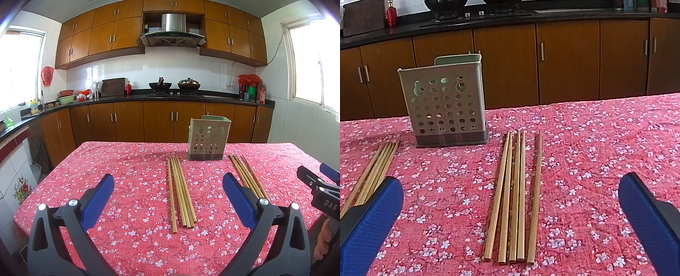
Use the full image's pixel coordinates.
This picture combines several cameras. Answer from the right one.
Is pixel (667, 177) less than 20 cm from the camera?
No.
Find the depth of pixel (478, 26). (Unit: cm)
Around 141.1 cm.
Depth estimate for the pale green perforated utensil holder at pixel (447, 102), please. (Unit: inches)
Around 15.9 in.
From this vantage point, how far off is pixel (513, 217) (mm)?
Around 283 mm.
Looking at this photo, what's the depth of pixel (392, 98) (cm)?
Around 158.3 cm.
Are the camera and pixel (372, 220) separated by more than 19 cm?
No.
